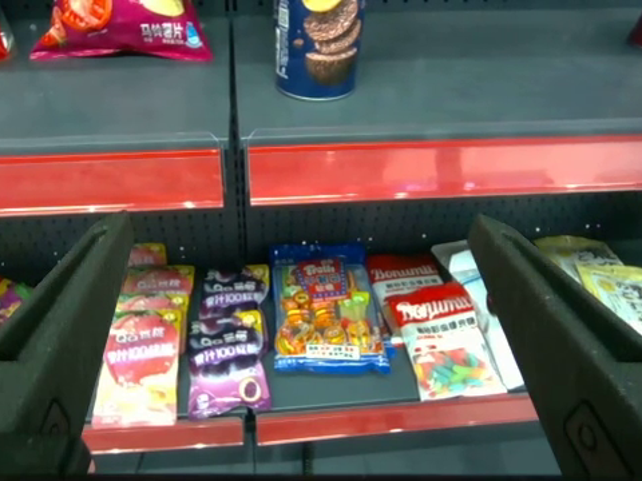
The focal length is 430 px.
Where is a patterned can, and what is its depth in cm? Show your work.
Pixel: (317, 24)
Endpoints: (277, 50), (359, 50)
Apparent size = 359 − 277 = 82 px
Actual size ≈ 6.3 cm
Distance = focal length × actual size / apparent size = 430 × 6.3 / 82 = 33.0 cm
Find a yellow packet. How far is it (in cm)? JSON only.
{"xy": [626, 287], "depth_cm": 70.2}
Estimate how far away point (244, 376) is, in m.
0.600
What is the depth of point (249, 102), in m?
0.345
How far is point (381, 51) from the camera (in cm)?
43.2
